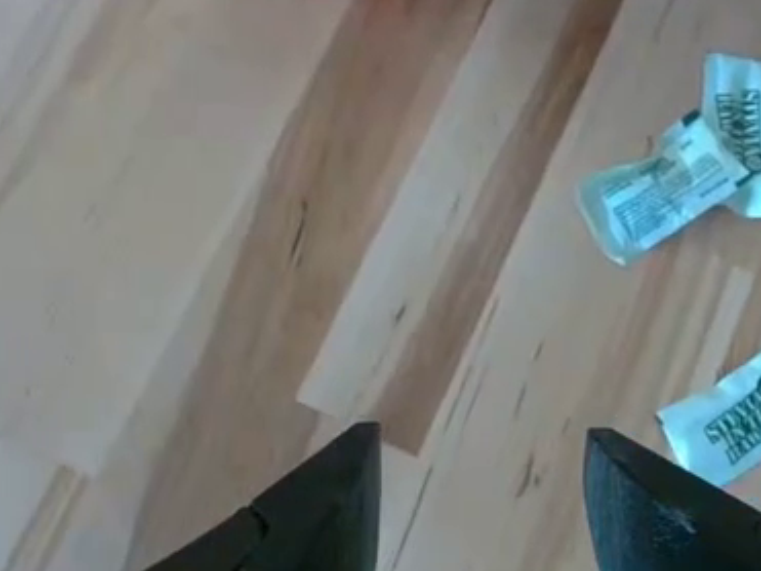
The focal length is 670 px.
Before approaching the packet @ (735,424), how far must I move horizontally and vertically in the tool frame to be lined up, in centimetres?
Right: 9.7 centimetres / down: 5.0 centimetres
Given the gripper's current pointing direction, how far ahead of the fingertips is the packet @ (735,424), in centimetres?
Approx. 11.5 centimetres
